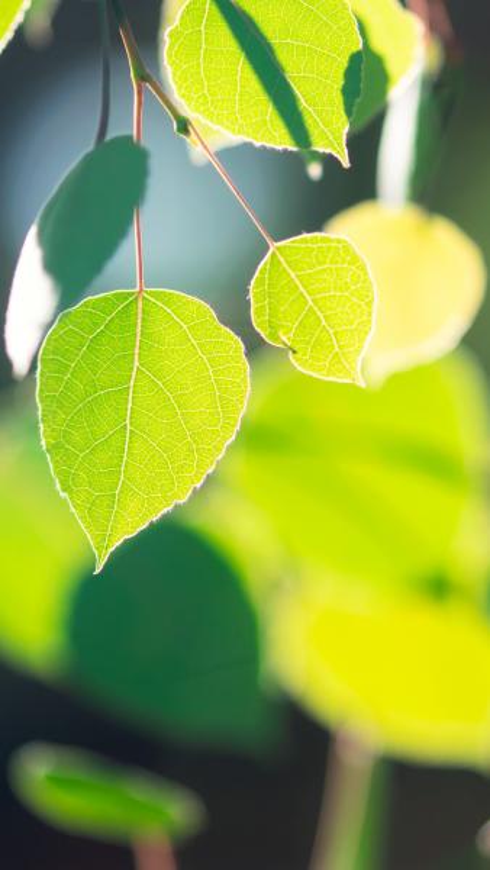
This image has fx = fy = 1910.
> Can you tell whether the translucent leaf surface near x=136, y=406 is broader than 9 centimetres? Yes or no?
no
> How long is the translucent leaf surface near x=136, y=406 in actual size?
5.0 centimetres
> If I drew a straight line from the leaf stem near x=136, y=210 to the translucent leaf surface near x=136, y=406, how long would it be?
3.7 centimetres
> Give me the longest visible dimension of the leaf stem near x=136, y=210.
3.9 centimetres
